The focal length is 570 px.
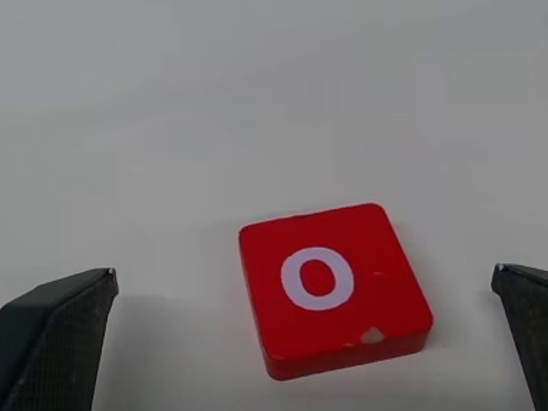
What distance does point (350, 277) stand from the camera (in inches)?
4.21

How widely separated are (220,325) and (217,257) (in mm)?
17

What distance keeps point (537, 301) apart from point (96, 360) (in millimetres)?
72

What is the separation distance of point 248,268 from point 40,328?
4.6 centimetres

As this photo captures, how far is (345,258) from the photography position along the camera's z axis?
11.0cm

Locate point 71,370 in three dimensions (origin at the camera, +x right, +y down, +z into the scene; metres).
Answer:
(-0.028, 0.023, 0.076)

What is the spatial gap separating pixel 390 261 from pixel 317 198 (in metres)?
0.030

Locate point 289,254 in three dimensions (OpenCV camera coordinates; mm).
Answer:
(3, 10, 110)

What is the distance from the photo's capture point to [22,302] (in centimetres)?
7.5

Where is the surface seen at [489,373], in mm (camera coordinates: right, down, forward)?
(40, 31, 105)

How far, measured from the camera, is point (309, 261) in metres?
0.109

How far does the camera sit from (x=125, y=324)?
11.1 centimetres

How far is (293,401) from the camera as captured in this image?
102 millimetres

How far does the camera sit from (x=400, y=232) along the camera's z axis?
127 millimetres

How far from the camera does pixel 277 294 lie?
10.5 centimetres

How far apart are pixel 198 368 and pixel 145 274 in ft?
0.081

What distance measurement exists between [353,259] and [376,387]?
0.024 m

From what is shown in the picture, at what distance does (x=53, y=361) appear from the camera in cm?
7.0
